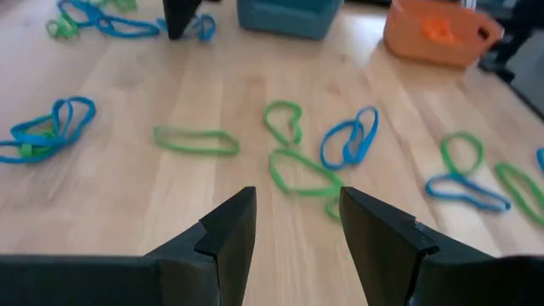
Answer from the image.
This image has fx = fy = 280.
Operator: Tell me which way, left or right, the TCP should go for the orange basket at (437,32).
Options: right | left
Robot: right
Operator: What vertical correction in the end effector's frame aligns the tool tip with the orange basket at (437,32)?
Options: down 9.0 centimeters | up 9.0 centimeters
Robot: up 9.0 centimeters
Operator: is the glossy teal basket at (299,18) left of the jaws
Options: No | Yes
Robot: No
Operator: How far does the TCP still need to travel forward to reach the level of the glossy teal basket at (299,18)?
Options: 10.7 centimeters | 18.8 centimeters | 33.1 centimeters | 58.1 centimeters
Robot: 33.1 centimeters
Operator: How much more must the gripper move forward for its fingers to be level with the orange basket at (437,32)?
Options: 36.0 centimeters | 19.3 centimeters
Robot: 36.0 centimeters
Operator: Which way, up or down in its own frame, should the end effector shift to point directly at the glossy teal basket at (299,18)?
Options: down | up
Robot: up
